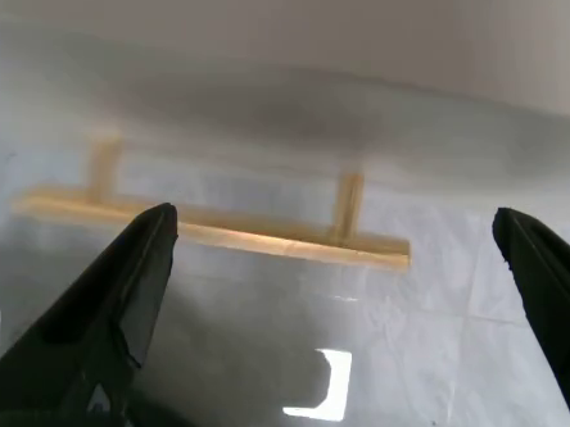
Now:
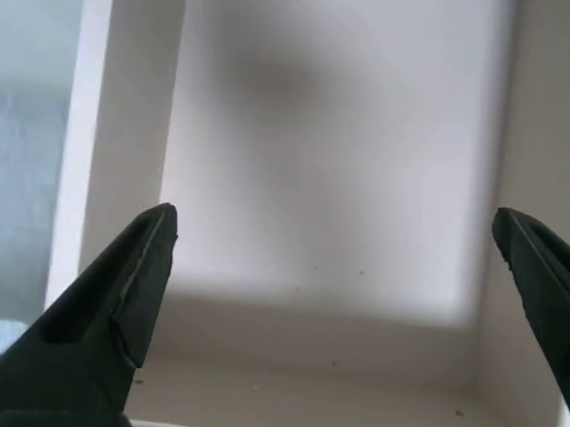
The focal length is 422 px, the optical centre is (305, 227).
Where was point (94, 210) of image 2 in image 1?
out of view
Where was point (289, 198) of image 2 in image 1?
hidden
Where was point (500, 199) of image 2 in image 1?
hidden
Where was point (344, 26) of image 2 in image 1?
out of view
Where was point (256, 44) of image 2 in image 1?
out of view
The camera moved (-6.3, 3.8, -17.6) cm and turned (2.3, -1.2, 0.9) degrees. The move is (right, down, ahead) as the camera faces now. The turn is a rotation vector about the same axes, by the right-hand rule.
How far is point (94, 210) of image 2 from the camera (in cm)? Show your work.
Match in image 1: out of view, so can't triangulate
Depth ≈ 28.7 cm
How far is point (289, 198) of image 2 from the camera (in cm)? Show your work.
Match in image 1: hidden, so can't triangulate
Depth ≈ 41.6 cm
